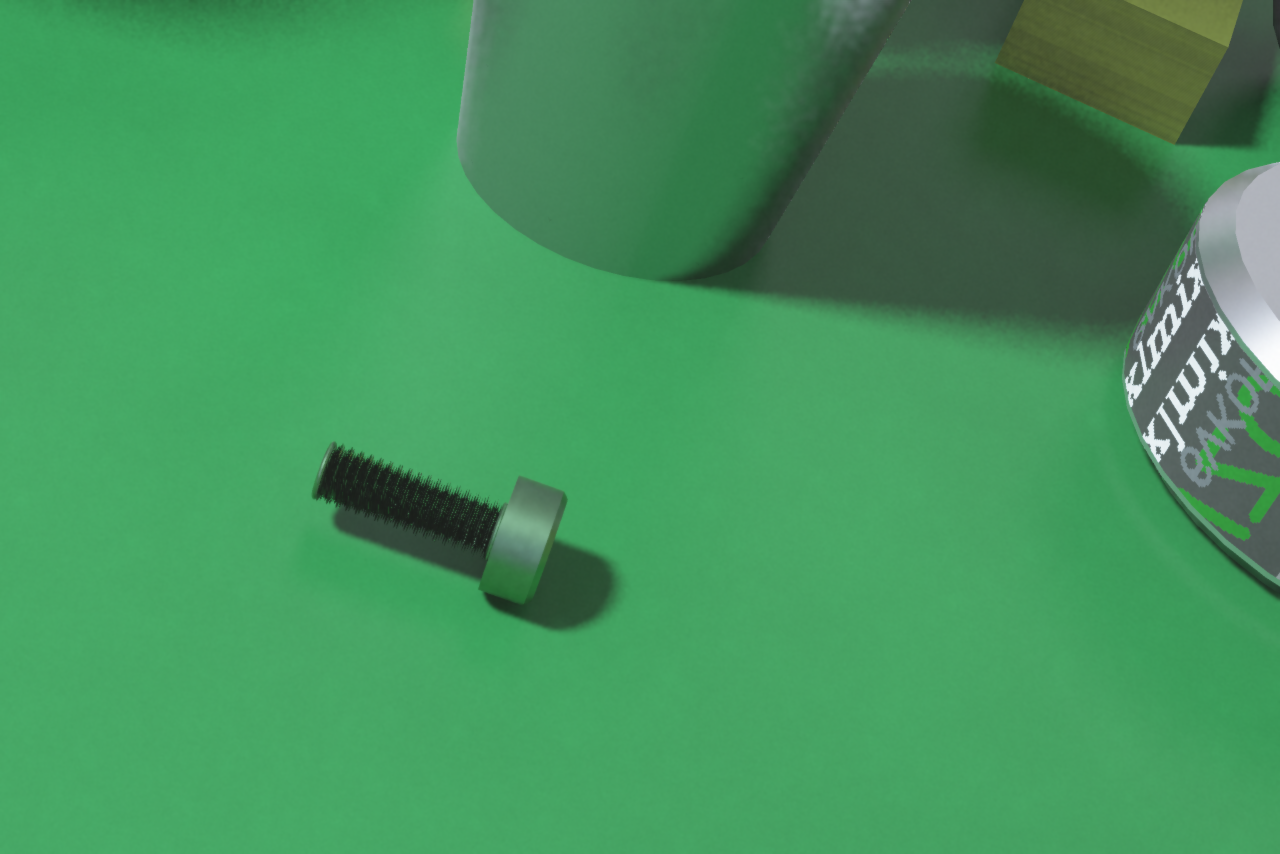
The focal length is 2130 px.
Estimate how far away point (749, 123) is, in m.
0.304
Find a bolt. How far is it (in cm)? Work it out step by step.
Position in the image: (467, 522)
Edges: (319, 468), (549, 550)
Size in pixels = √((549 - 319)² + (550 - 468)²) = 244 px
Real size ≈ 3.1 cm
Depth = focal length × real size / size in pixels = 2130 × 3.1 / 244 = 27.1 cm
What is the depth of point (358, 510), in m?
0.263
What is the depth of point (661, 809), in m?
0.251
